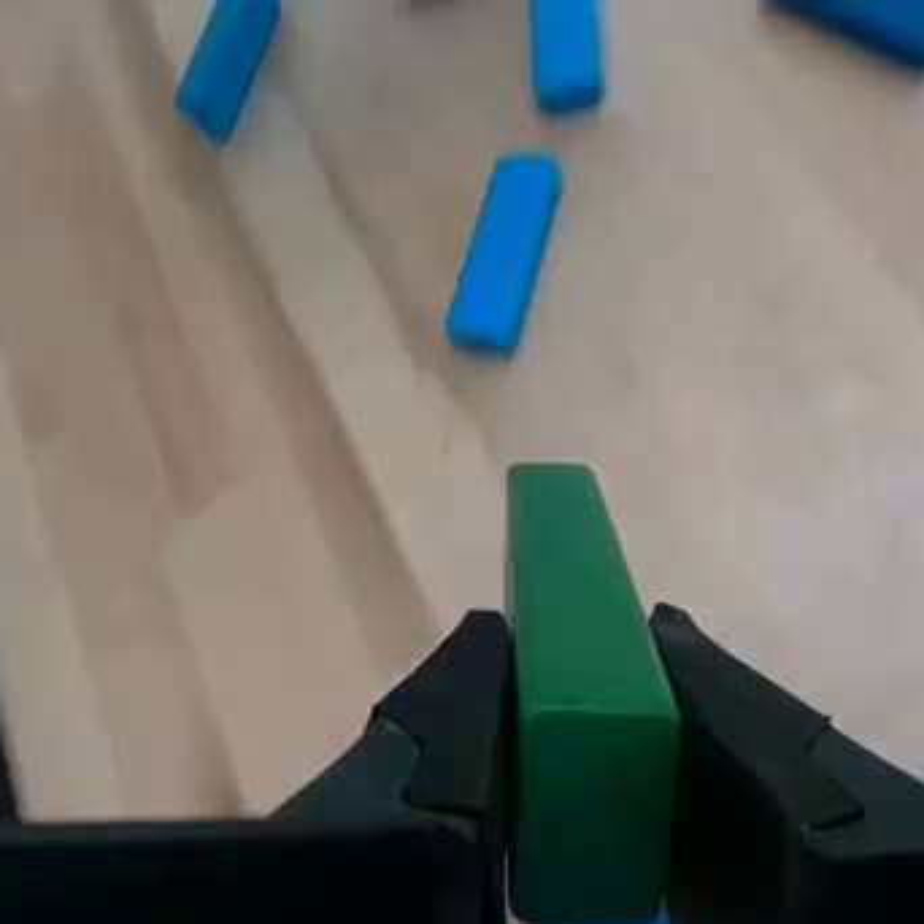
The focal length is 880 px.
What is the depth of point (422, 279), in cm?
34.6
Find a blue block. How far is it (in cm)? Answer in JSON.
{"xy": [511, 231], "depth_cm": 32.1}
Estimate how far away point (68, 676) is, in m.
0.352
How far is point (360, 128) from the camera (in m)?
0.380
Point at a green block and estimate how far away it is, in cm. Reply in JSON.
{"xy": [595, 711], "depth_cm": 7.6}
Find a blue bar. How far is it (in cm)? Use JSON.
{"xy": [566, 79], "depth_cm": 33.1}
